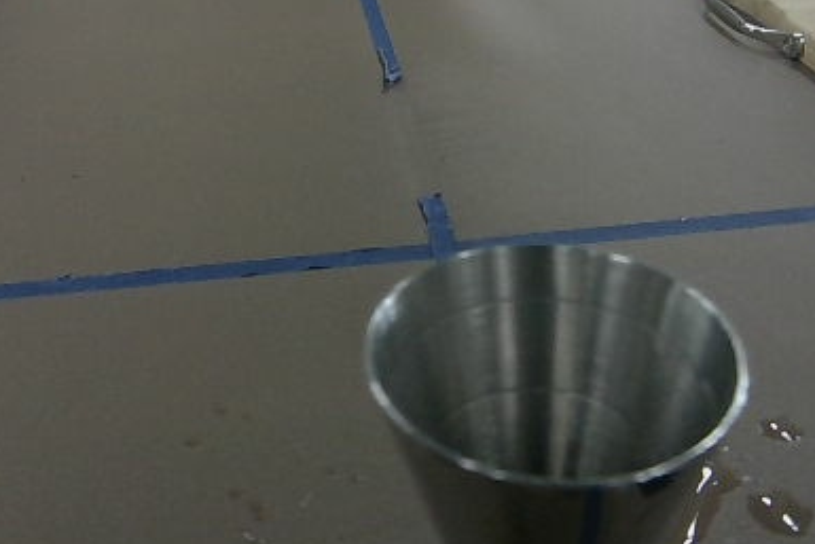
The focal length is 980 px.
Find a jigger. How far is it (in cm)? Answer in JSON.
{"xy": [551, 382], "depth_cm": 14.7}
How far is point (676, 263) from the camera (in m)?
0.349
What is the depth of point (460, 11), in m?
0.593
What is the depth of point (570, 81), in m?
0.495
